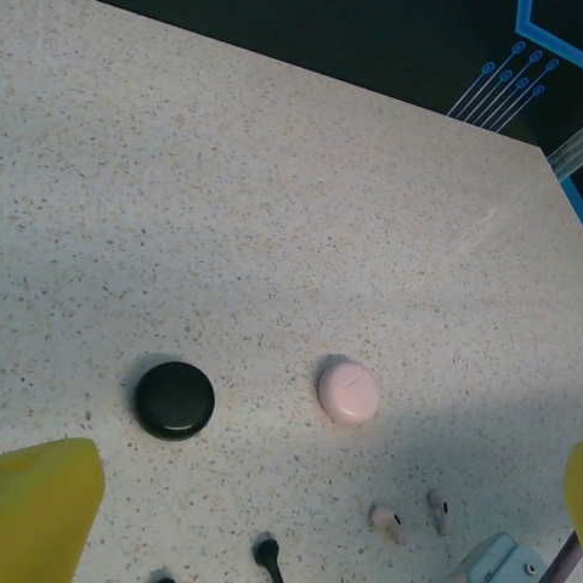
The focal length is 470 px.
is the shut black case at (176, 398) over 2 centimeters wide
Return a boolean.
True
Tell me which of the shut pink case at (349, 391) and the shut black case at (176, 398) sits nearer to the lens.
The shut black case
What's the distance from my viewpoint to the black earbud?
27.7 centimeters
